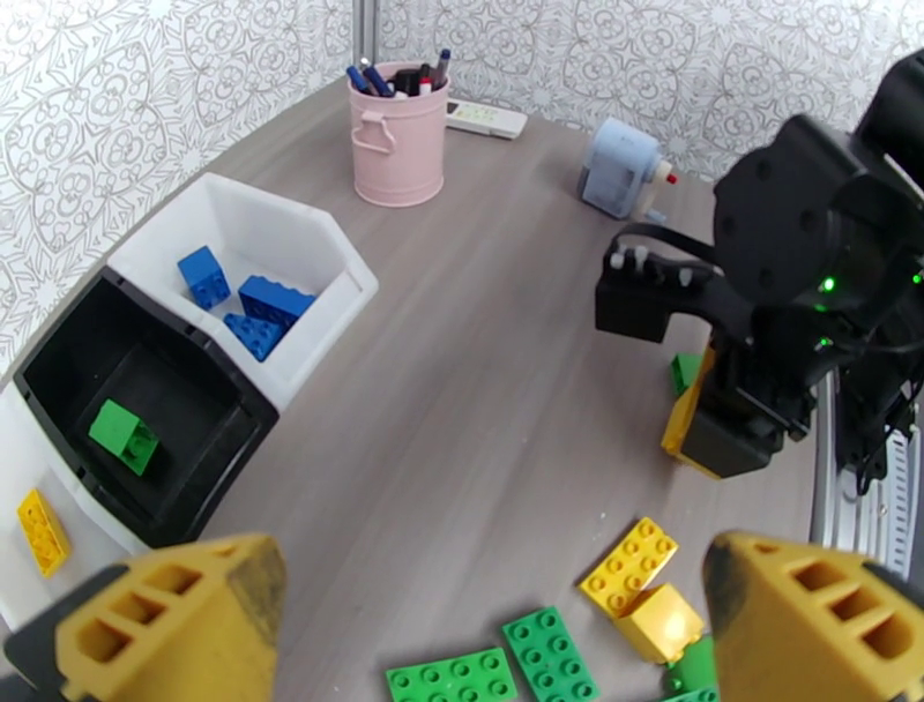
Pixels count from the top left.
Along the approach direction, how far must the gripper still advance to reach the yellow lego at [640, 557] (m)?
0.110
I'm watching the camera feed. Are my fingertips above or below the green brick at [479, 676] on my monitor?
above
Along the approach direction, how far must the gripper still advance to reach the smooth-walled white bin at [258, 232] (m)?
0.290
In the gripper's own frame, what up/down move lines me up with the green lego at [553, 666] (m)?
down 0.169
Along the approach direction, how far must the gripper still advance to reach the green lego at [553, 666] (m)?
0.046
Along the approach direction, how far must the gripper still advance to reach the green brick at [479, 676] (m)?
0.041
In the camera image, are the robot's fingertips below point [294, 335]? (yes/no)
yes
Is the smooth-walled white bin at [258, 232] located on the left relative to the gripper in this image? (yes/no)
yes
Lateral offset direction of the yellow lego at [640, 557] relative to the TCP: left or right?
right
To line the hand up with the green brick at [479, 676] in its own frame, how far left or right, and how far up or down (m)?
left 0.005, down 0.166
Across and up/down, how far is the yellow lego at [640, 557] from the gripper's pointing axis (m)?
right 0.093, down 0.155
